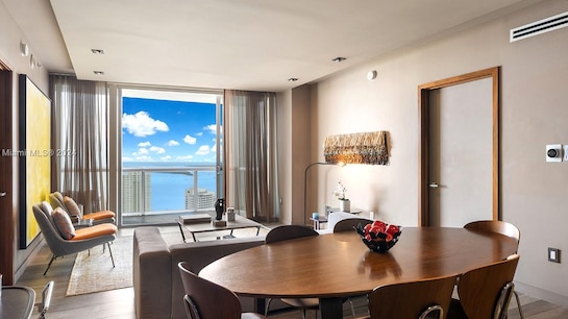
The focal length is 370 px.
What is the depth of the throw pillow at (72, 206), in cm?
495.7
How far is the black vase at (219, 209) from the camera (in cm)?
478.9
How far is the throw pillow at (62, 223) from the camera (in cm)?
386.2
